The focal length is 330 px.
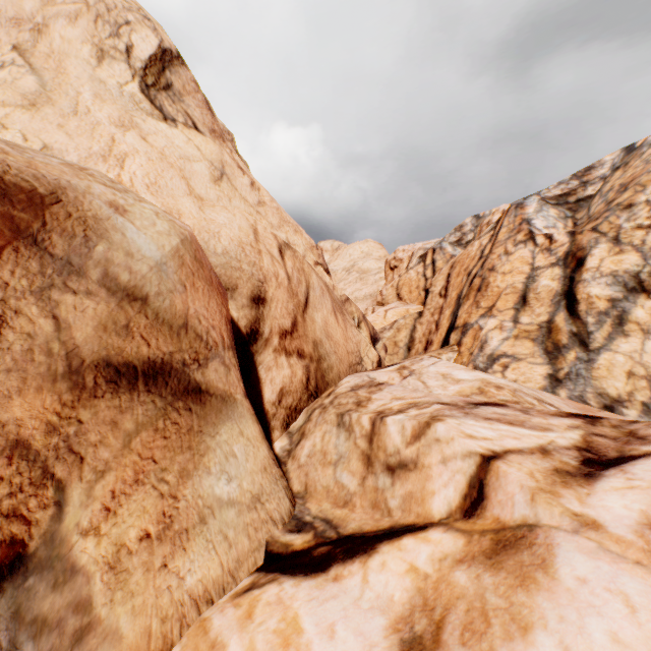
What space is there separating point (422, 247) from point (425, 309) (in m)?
14.2

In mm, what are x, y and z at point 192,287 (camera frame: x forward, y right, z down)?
(4391, -1791, -515)

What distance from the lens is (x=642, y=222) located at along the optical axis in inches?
432

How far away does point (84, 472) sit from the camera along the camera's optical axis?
2.88 metres

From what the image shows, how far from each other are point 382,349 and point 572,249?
820 cm

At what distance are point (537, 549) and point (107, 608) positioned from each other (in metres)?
3.29

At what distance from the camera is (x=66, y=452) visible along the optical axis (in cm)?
284

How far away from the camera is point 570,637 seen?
1779 mm

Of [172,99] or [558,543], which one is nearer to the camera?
[558,543]

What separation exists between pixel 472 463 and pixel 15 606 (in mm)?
3695

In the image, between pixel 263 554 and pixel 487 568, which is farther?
pixel 263 554

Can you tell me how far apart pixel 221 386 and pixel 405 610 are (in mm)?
3224

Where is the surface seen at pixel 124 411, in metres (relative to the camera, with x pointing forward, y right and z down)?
(3.38, -2.09, 0.89)

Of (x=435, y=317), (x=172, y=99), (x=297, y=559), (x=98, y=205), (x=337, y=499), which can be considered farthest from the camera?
(x=435, y=317)

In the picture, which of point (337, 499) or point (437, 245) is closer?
point (337, 499)

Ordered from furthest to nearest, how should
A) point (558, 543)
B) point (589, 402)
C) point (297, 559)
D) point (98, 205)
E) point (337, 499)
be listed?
point (589, 402), point (337, 499), point (98, 205), point (297, 559), point (558, 543)

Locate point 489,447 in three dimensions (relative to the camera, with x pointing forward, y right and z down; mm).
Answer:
(3227, 1628, 1205)

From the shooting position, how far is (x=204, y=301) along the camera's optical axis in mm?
4547

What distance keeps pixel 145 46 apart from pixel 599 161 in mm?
19976

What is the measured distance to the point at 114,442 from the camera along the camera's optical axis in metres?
3.19

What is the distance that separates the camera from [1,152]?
319 cm

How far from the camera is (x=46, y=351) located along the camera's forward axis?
300 centimetres

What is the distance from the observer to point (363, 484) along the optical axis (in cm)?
420
